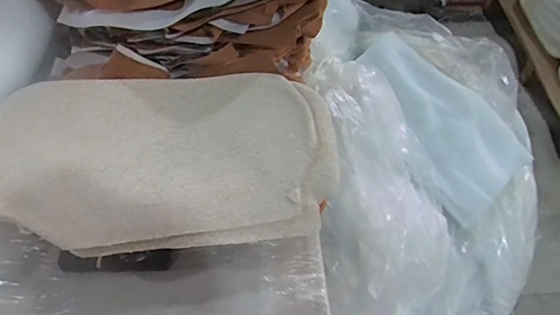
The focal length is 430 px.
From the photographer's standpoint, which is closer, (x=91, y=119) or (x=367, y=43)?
(x=91, y=119)

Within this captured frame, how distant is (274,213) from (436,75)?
2.532ft

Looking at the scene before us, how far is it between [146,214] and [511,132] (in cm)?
89.7

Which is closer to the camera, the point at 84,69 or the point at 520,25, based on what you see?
the point at 84,69

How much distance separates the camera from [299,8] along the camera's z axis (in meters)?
0.70

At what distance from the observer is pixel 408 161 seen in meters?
0.92

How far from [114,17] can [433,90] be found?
2.694ft

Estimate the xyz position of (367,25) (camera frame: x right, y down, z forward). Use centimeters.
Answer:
(25.2, -38.2, 125.3)

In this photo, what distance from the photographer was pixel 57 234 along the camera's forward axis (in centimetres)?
56.4

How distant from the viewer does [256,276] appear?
2.148 ft

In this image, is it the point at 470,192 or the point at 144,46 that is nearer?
the point at 144,46

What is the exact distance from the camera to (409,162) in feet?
3.03

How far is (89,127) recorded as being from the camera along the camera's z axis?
24.83 inches

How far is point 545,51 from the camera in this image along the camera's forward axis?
180.8 centimetres

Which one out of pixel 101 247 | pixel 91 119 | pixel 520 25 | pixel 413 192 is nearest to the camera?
pixel 101 247

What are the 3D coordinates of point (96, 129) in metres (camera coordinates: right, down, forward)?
(-0.272, -0.042, 0.633)

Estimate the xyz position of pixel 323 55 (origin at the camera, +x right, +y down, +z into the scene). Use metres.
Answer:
(0.101, -0.239, 1.011)

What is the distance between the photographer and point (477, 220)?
1.01 metres

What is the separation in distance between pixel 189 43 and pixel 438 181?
63.0cm

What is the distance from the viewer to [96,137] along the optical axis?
2.059 feet

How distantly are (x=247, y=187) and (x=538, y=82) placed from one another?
1.64 metres

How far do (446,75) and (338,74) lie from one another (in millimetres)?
396

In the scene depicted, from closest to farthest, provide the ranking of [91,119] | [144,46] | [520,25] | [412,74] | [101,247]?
[101,247], [91,119], [144,46], [412,74], [520,25]
